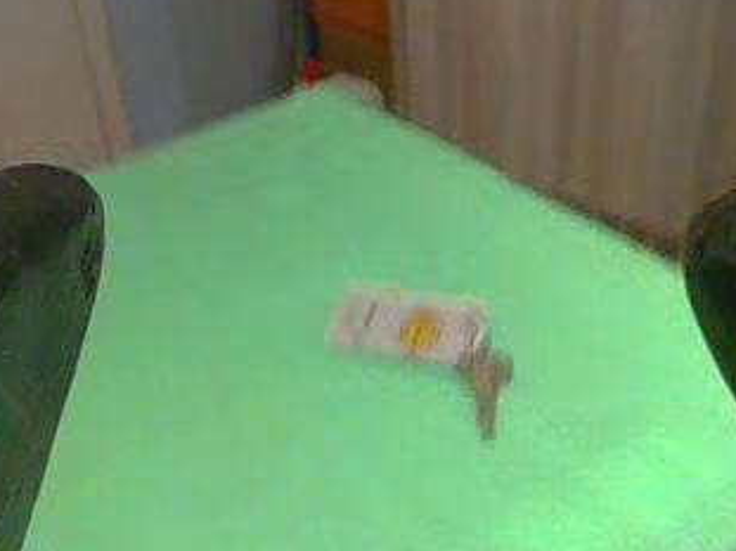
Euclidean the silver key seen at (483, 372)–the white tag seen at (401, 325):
5.4 cm
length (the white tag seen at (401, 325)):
8.2 cm
